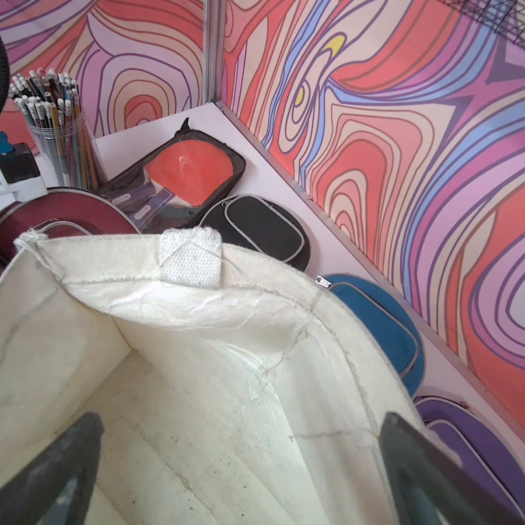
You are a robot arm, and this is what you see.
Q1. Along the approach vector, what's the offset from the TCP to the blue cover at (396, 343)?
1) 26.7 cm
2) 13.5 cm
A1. 1

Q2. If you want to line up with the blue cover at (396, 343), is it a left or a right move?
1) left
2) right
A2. 2

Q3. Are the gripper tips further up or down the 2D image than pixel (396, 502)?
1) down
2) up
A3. 2

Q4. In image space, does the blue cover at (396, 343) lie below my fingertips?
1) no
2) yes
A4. 1

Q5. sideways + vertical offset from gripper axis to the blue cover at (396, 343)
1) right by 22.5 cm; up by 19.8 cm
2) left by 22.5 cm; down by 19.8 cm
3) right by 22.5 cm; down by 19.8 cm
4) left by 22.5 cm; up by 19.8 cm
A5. 3

